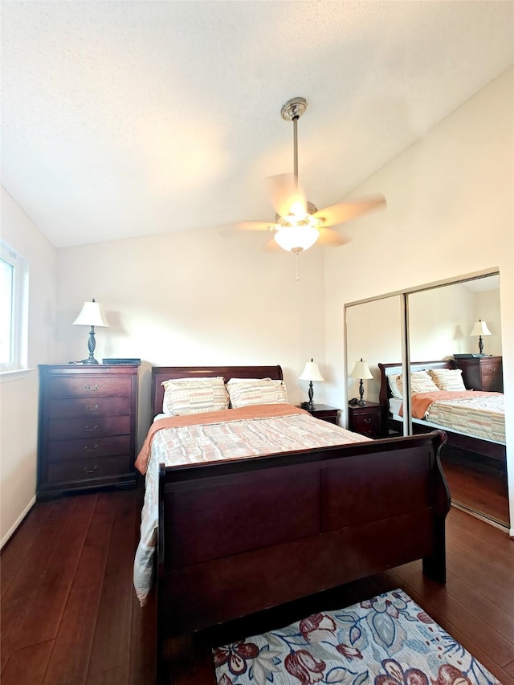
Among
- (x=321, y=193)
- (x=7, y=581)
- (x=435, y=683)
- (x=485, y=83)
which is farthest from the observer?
(x=321, y=193)

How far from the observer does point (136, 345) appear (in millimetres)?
3352

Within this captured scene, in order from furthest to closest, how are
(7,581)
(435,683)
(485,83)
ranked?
(485,83), (7,581), (435,683)

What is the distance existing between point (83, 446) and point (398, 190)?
12.9 ft

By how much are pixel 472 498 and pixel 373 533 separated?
1465 millimetres

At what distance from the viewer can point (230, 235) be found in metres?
2.38

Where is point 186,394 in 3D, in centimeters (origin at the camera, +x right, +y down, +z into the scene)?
(-73, 54, 306)

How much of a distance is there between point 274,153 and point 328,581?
283 centimetres

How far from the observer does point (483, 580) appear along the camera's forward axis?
5.51 ft

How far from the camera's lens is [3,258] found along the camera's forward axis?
214cm

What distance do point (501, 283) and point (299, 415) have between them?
75.4 inches

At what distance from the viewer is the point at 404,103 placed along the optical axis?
7.25 feet

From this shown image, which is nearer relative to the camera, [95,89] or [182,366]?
[95,89]

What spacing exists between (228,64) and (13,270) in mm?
2124

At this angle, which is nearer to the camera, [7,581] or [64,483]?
[7,581]

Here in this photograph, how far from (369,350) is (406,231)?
1.32 meters

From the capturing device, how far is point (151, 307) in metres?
3.42

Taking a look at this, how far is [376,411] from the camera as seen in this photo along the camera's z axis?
3438mm

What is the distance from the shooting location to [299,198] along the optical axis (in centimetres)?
189

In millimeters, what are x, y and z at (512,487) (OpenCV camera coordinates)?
(1779, 1011, 2055)

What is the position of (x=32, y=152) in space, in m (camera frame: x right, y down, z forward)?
(-1.32, -1.11, 1.74)

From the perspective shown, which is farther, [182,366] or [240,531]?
[182,366]

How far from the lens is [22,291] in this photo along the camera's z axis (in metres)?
2.41
